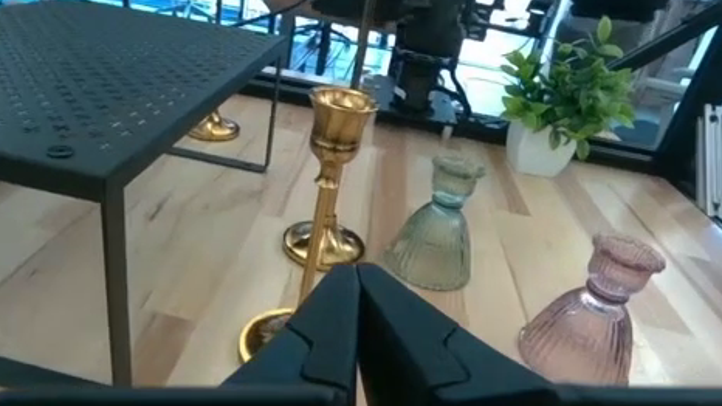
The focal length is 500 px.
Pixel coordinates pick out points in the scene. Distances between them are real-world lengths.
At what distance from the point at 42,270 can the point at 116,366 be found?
0.137m

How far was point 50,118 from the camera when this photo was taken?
0.693 feet

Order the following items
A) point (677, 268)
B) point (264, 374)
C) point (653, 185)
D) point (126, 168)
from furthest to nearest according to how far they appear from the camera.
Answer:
1. point (653, 185)
2. point (677, 268)
3. point (126, 168)
4. point (264, 374)

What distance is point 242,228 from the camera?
16.64 inches

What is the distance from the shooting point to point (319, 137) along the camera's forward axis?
23.8 centimetres

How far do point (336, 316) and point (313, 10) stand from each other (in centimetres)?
49.0

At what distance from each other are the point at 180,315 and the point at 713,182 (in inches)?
26.51

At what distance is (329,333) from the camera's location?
72mm

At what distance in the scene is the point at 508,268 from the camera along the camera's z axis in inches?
17.77

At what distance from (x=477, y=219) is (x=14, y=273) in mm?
411

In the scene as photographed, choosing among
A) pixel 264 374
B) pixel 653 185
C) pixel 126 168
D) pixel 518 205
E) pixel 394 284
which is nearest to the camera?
pixel 264 374

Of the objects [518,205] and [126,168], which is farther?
[518,205]

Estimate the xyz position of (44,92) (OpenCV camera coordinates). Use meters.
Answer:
(-0.161, -0.056, 0.238)

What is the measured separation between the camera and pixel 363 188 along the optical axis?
53.8cm

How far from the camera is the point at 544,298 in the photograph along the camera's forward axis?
1.390 ft

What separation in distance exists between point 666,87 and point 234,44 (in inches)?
23.88

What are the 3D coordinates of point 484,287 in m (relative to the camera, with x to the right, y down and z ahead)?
(0.099, 0.069, 0.419)

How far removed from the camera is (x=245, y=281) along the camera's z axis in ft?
1.189

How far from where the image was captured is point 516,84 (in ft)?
2.077

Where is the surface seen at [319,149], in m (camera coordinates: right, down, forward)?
(-0.020, -0.026, 0.240)

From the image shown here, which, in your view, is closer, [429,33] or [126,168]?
[126,168]

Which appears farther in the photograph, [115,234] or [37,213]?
[37,213]

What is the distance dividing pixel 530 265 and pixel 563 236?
8.9 cm
